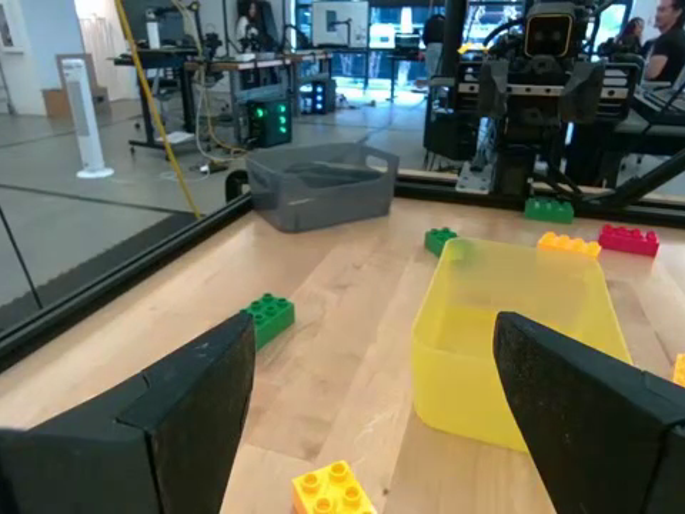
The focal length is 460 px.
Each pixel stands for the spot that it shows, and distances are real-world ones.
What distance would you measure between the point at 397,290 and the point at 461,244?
0.09 m

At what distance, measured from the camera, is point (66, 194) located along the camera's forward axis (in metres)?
3.29

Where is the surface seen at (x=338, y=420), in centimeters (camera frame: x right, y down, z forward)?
(-0.3, 10.8, 30.5)

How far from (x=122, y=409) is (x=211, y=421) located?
18mm

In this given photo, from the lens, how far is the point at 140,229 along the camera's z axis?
2.73 m

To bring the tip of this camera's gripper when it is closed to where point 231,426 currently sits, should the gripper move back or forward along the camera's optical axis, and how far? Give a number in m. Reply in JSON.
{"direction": "back", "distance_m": 0.023}

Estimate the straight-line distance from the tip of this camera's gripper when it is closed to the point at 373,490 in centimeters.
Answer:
18.4

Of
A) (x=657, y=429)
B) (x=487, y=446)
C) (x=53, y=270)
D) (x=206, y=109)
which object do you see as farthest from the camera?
(x=206, y=109)

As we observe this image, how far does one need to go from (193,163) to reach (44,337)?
385.3 cm

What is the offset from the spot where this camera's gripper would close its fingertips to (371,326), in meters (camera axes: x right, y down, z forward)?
(0.017, 0.041, 0.298)

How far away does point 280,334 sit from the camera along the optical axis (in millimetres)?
394

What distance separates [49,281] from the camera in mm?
2134

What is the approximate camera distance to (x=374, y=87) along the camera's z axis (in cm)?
448.2

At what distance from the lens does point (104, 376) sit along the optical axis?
0.34 metres

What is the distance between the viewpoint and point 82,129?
3510mm

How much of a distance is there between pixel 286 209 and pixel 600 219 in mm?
443

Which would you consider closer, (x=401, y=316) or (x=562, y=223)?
(x=401, y=316)

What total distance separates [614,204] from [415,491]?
566 millimetres

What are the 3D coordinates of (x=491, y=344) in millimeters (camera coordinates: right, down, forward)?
(123, 72, 382)

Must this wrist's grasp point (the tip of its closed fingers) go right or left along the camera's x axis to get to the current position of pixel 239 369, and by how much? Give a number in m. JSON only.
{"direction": "left", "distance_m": 0.028}

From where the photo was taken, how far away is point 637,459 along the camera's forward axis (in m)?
0.06

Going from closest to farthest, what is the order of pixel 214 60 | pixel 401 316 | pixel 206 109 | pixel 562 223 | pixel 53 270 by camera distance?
pixel 401 316 → pixel 562 223 → pixel 53 270 → pixel 214 60 → pixel 206 109

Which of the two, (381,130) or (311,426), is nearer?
(311,426)

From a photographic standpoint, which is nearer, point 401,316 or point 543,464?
point 543,464

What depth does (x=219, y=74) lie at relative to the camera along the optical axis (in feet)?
13.45

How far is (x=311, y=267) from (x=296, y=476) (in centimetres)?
27.1

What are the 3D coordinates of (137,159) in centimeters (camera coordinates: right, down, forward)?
(-185.6, -88.5, 414.5)
